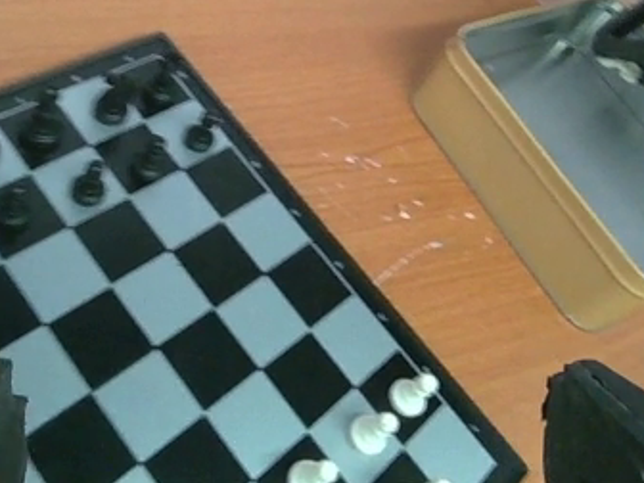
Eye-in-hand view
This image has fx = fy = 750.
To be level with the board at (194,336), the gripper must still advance eighteen centimetres.
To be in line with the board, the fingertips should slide four centimetres to the left.
